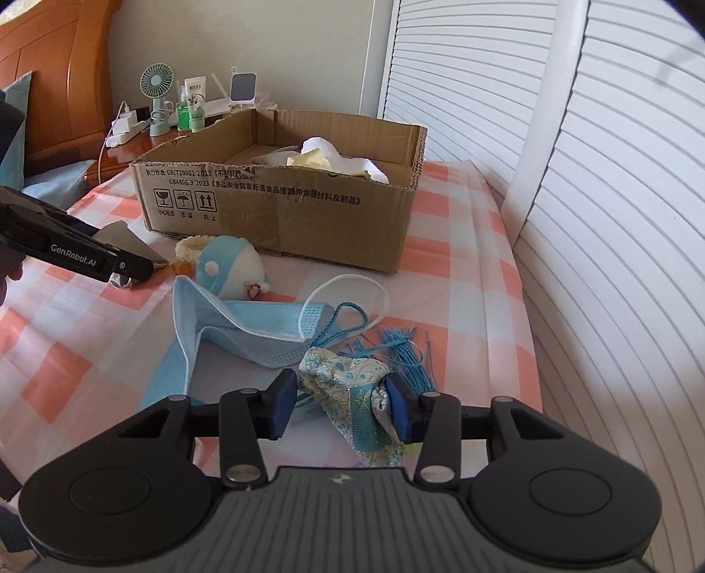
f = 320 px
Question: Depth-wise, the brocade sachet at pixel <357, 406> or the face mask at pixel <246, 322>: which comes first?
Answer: The brocade sachet.

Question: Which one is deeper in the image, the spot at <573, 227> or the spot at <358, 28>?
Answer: The spot at <358, 28>.

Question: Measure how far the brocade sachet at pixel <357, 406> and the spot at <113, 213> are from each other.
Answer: 0.366 metres.

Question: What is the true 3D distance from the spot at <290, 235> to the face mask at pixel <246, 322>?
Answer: 0.096 metres.

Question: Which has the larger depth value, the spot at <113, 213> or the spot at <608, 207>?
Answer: The spot at <113, 213>.

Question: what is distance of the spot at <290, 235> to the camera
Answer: 0.250 metres.

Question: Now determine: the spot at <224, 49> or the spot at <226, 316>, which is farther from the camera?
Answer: The spot at <224, 49>.

